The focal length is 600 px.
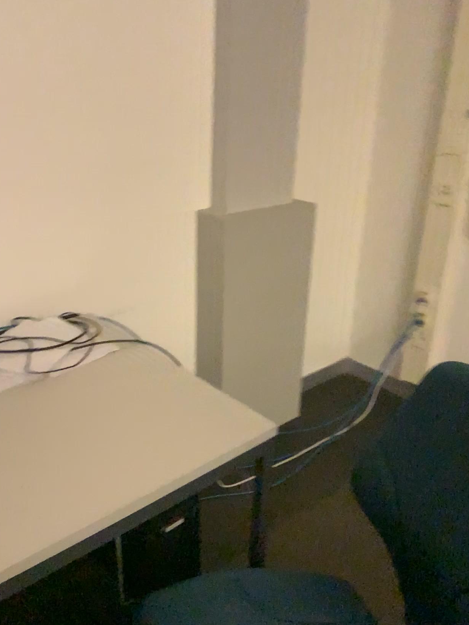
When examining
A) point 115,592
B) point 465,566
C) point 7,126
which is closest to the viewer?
point 465,566

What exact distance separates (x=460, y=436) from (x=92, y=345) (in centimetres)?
100

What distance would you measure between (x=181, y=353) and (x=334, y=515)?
81 cm

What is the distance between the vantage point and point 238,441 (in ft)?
4.18

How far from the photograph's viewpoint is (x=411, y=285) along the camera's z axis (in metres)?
2.62

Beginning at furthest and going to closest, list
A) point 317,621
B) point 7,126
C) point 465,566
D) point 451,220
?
point 451,220 → point 7,126 → point 317,621 → point 465,566

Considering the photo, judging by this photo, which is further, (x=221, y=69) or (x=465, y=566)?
(x=221, y=69)

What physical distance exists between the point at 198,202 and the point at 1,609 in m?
1.40

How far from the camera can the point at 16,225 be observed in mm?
1724

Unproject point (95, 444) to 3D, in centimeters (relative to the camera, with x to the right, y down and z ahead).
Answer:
(-28, 27, 122)

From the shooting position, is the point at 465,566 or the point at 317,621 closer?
the point at 465,566

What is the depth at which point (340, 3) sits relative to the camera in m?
2.38

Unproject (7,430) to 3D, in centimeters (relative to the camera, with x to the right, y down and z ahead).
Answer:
(-47, 25, 126)

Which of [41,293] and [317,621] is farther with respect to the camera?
[41,293]

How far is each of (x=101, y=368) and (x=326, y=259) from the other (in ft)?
5.16

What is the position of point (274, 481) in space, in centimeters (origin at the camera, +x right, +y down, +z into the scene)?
(15, 64, 228)

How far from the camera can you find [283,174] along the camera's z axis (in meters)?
2.37

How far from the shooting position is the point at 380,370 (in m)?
2.75

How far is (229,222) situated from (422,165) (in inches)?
36.2

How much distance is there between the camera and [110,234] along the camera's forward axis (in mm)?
1953

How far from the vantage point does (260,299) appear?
2.33 m

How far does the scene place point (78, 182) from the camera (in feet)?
5.97

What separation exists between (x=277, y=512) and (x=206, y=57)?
5.13ft
